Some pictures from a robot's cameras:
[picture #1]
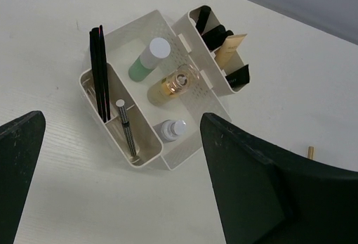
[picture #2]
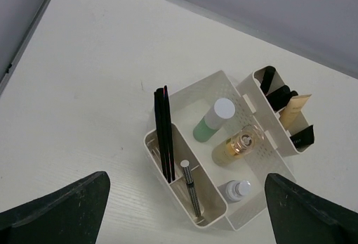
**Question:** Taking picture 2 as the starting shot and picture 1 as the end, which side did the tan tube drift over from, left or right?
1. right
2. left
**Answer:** 1

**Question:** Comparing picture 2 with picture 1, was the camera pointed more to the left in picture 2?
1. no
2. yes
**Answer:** 2

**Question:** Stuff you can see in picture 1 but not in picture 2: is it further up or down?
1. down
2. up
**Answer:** 1

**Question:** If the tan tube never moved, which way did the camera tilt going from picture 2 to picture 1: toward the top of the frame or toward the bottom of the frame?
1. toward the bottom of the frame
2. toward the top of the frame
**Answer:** 1

